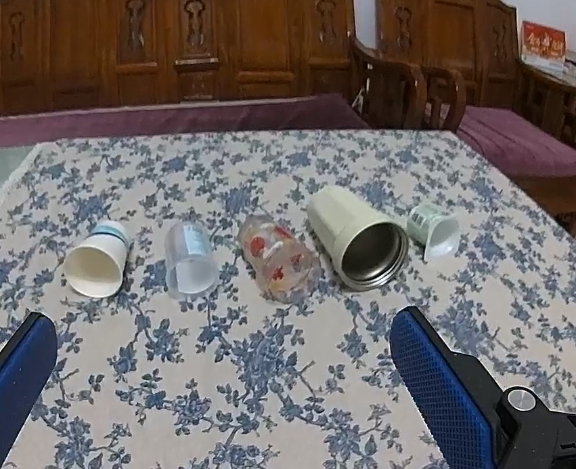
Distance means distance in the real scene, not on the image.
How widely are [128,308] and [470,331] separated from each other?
0.39m

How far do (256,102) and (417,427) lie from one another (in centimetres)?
126.5

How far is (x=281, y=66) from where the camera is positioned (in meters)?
1.44

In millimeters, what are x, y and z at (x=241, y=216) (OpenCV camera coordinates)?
(-68, -26, 607)

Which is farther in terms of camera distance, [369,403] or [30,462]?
[369,403]

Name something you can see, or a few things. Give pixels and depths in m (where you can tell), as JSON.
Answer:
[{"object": "carved wooden sofa", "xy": [158, 55], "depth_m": 1.355}, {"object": "clear plastic cup", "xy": [190, 259]}, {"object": "cream metal tumbler", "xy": [358, 239]}, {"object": "floral tablecloth", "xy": [226, 387], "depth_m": 0.364}, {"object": "white paper cup", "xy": [97, 261], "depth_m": 0.427}, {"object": "small pale green cup", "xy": [432, 229], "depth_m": 0.523}]

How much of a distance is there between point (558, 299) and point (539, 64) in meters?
1.58

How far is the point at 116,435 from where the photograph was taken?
30.9 centimetres

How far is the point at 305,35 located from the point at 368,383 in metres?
1.35

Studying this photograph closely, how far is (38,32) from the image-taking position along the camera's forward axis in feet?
4.04

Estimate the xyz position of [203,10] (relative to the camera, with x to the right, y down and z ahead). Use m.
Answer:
(-0.287, -0.806, 1.324)

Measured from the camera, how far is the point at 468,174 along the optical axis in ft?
2.57

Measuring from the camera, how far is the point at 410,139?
2.987 feet

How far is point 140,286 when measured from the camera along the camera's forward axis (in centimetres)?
46.9

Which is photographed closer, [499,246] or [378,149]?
[499,246]

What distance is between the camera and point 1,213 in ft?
1.85

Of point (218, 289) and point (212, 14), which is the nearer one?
point (218, 289)

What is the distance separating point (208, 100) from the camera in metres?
1.42
